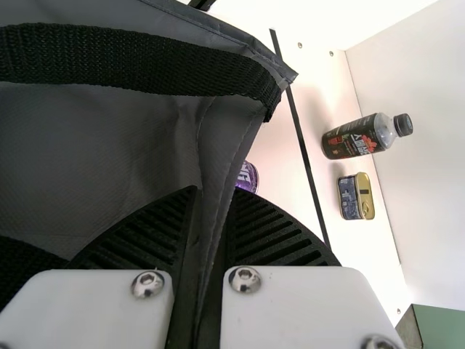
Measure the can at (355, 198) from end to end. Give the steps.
Real span ≈ 8.7 cm
Opposite edges: (352, 175), (358, 219)
Span in the image = √((358 - 352)² + (219 - 175)²) = 44 px
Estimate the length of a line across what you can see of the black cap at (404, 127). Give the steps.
Real span ≈ 3.8 cm
Opposite edges: (400, 115), (407, 135)
Span in the image = √((407 - 400)² + (135 - 115)²) = 21 px
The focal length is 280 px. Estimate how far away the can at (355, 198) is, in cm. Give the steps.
Depth = focal length · real span / span in the image = 280 · 8.7 / 44 = 55.4 cm
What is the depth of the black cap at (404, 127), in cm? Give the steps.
Depth = focal length · real span / span in the image = 280 · 3.8 / 21 = 50.7 cm
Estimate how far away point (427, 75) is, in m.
0.64
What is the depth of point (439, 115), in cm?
62.6
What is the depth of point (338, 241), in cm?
56.7
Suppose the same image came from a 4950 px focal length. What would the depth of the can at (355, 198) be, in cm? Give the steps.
Depth = focal length · real span / span in the image = 4950 · 8.7 / 44 = 978.8 cm
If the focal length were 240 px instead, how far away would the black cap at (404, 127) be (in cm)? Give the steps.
Depth = focal length · real span / span in the image = 240 · 3.8 / 21 = 43.4 cm
